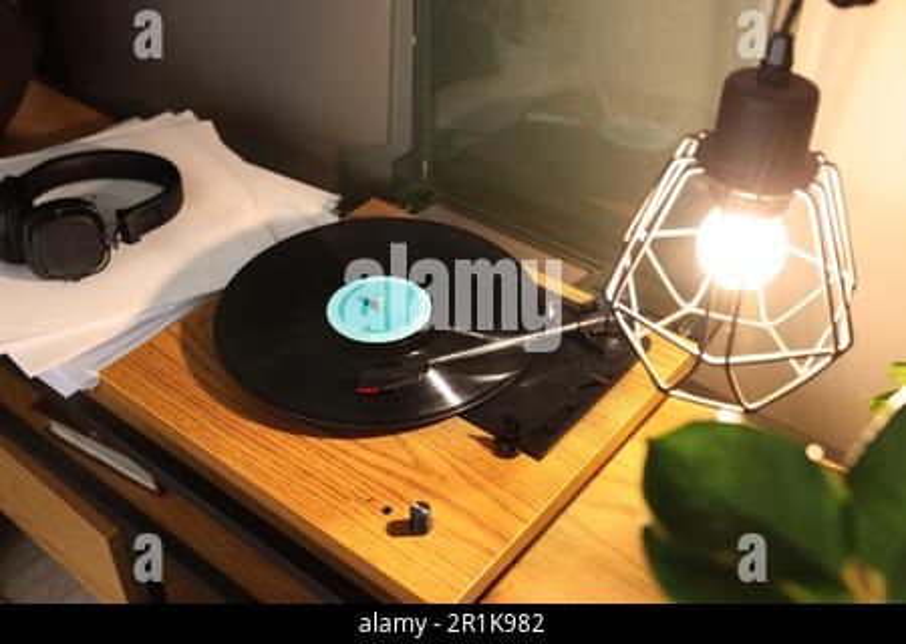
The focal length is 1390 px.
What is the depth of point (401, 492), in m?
1.138
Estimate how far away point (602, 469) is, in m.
1.209
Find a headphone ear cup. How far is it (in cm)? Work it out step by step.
Position in the image: (65, 240)
Edges: (23, 234), (109, 248)
Size in pixels = √((109 - 23)² + (248 - 234)²) = 87 px
Physical size ≈ 8.4 cm
Depth = focal length × physical size / size in pixels = 1390 × 8.4 / 87 = 134.2 cm
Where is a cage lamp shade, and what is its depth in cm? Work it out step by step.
Position in the image: (743, 254)
Edges: (719, 407), (768, 77)
Size in pixels = √((768 - 719)² + (407 - 77)²) = 334 px
Physical size ≈ 25.8 cm
Depth = focal length × physical size / size in pixels = 1390 × 25.8 / 334 = 107.4 cm
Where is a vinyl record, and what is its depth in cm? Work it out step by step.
Position in the image: (331, 337)
Edges: (214, 325), (520, 329)
Size in pixels = √((520 - 214)² + (329 - 325)²) = 306 px
Physical size ≈ 27.4 cm
Depth = focal length × physical size / size in pixels = 1390 × 27.4 / 306 = 124.5 cm
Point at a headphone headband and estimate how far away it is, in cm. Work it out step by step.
Position in the image: (115, 170)
Edges: (13, 180), (182, 200)
Size in pixels = √((182 - 13)² + (200 - 180)²) = 170 px
Physical size ≈ 18.5 cm
Depth = focal length × physical size / size in pixels = 1390 × 18.5 / 170 = 151.3 cm
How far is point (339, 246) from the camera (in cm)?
135.4
